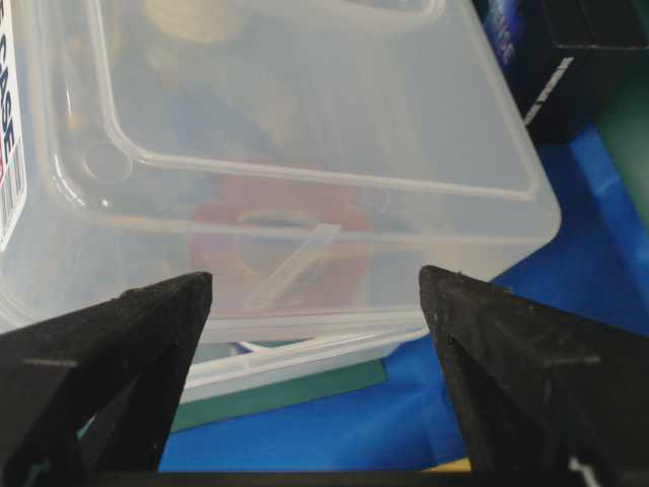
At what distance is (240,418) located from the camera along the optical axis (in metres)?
0.336

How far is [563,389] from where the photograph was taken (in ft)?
0.274

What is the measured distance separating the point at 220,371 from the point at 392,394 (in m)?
0.116

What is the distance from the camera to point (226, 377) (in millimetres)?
265

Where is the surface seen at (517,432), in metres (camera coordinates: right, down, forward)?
(0.035, 0.032, 0.118)

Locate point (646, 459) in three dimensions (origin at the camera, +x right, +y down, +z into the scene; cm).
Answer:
(3.8, 2.4, 7.6)

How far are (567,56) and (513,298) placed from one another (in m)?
0.221

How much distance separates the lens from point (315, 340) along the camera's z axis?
282 mm

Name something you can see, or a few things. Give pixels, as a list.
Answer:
- lid (305,152)

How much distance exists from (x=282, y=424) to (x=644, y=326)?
0.196m

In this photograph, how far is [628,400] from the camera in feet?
0.260

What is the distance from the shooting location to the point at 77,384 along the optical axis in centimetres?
8.7

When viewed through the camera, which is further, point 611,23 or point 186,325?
point 611,23

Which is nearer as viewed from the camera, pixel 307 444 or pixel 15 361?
pixel 15 361

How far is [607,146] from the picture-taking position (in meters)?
0.381

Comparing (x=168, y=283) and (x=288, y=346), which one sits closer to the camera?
(x=168, y=283)

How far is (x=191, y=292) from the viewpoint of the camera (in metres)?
0.138

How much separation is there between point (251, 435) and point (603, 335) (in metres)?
0.259
